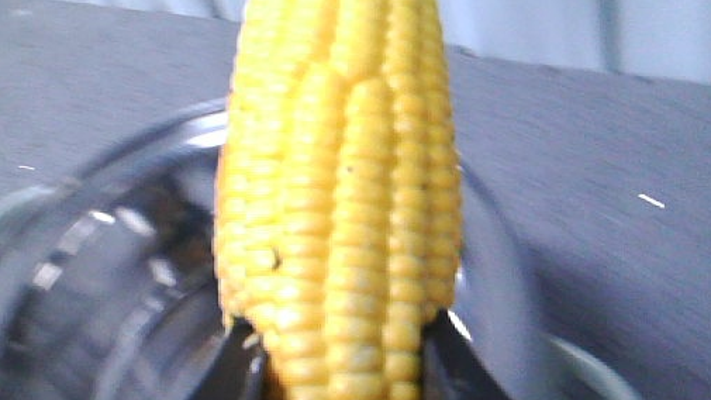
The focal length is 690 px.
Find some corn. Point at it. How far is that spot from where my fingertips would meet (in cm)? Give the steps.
Where the fingertips would meet: pixel (323, 361), depth ≈ 11.7 cm
Corn: pixel (337, 224), depth ≈ 10.4 cm
Forward = object depth − fingertip depth = 10.4 − 11.7 = -1.3 cm
Right of the fingertips ≈ 0.2 cm
Down from the fingertips ≈ -2.4 cm
Total distance = √(forward² + right² + down²) = √((-1.3)² + 0.2² + (-2.4)²) = 2.7 cm
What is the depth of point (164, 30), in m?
0.728
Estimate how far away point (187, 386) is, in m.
0.356
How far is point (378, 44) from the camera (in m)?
0.117
